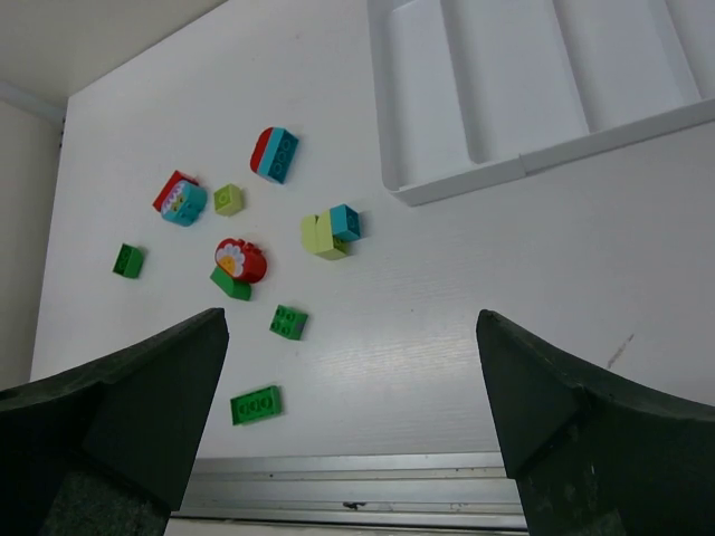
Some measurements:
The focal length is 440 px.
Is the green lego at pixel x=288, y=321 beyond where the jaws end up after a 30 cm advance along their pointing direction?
No.

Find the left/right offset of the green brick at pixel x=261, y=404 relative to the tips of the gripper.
11.5 cm left.

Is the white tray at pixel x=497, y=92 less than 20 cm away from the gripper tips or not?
No.

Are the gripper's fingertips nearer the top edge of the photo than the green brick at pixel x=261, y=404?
Yes.

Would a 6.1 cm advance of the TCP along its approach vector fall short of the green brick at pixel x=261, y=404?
Yes.

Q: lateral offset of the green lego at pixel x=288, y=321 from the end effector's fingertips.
8.4 cm left.

